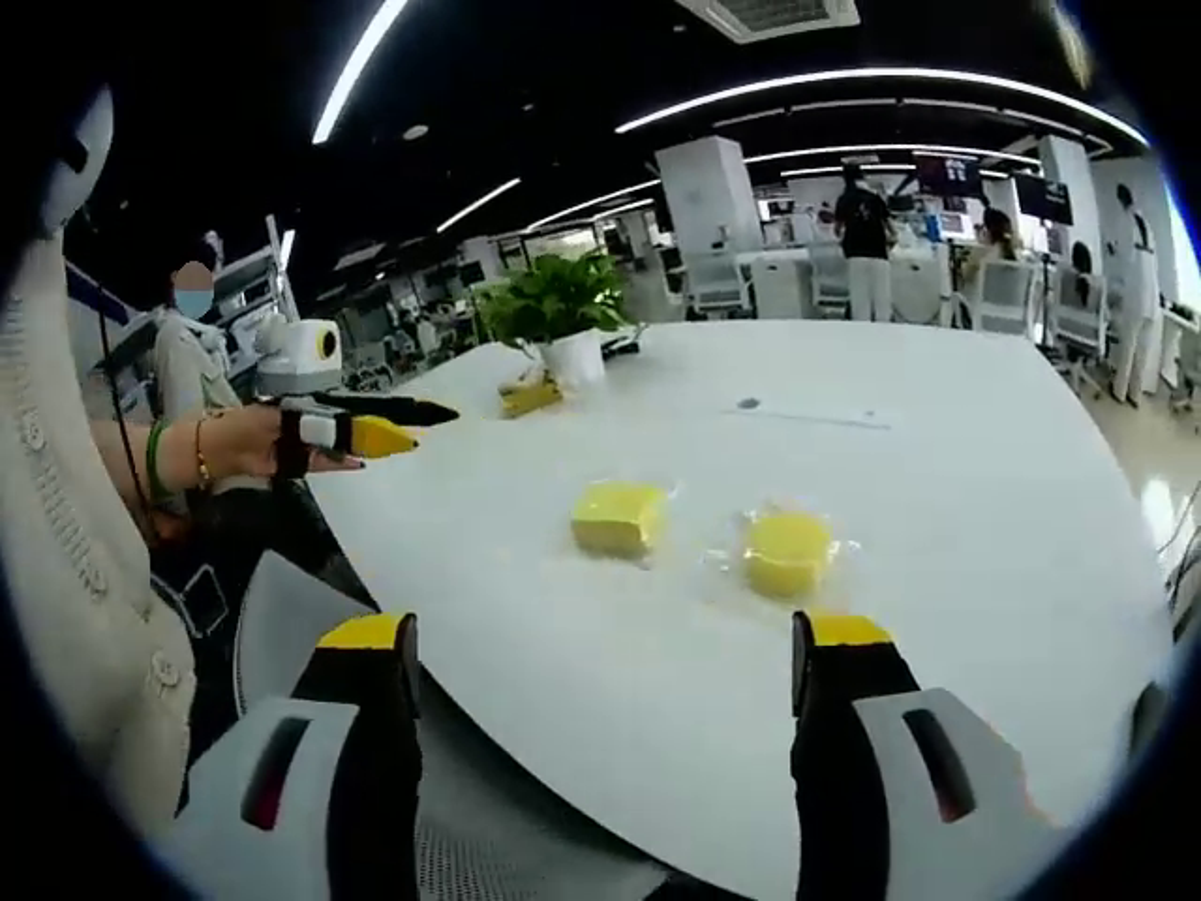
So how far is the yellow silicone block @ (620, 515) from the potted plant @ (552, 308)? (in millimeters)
520 mm
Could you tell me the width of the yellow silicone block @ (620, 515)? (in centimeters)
9 cm
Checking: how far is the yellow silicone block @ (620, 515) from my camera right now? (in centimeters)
41 cm
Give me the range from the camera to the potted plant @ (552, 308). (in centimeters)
77 cm
